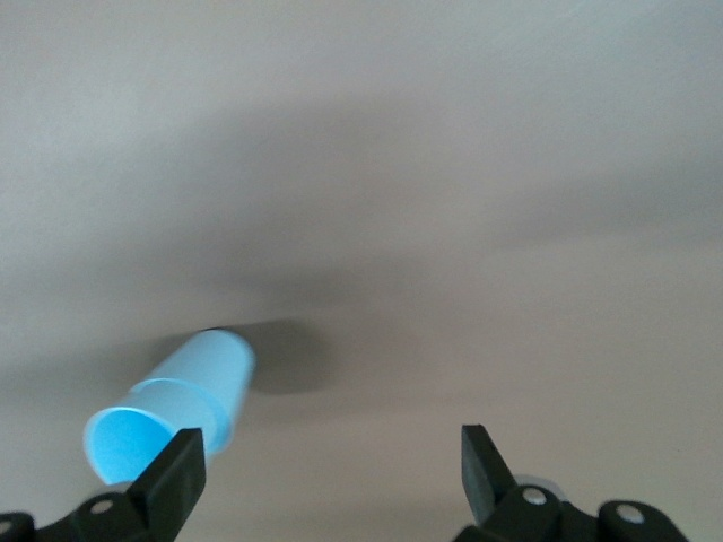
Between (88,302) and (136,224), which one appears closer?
(136,224)

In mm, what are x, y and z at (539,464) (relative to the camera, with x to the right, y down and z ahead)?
(163, 179, 403)

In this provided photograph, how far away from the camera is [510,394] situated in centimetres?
37.4

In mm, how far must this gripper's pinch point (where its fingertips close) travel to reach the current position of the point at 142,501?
70

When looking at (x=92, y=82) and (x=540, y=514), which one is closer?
(x=540, y=514)

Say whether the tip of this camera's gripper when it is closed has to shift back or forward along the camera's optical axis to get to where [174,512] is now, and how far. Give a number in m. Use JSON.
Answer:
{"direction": "back", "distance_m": 0.040}

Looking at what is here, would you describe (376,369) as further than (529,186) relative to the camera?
Yes

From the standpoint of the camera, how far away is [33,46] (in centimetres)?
29.8

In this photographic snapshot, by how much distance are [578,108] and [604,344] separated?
18.3 cm

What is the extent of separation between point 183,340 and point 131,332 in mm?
49

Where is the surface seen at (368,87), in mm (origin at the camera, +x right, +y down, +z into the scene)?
(3, -121, 284)

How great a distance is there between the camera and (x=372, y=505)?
455 mm

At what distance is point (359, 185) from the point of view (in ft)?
1.026

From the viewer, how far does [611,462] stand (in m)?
0.393

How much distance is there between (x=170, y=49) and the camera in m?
0.289

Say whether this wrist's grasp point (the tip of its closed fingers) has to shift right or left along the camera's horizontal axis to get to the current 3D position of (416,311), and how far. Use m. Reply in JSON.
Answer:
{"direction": "right", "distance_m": 0.052}

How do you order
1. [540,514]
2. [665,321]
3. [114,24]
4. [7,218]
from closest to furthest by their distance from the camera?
[540,514] < [114,24] < [665,321] < [7,218]

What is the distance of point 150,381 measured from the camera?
0.305 meters

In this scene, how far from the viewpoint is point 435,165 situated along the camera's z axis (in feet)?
0.986

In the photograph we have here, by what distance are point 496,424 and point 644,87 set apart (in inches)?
11.14

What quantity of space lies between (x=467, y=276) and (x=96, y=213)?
297 millimetres

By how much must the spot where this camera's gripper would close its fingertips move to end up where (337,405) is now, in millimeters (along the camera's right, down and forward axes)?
(-14, 63, 239)

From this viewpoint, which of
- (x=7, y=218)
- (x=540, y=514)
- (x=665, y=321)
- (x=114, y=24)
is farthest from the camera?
(x=7, y=218)

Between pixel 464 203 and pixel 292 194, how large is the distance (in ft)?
0.411

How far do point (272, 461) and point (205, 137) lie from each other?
12.60 inches

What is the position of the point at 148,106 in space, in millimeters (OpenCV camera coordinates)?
(-153, -118, 307)

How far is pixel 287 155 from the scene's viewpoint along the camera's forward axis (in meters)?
0.310
